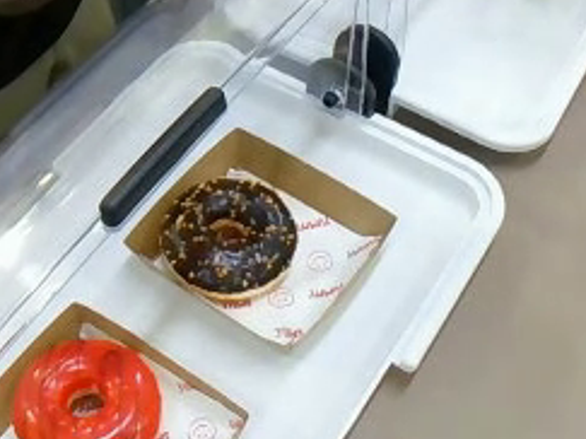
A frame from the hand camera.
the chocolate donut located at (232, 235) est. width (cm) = 9.2
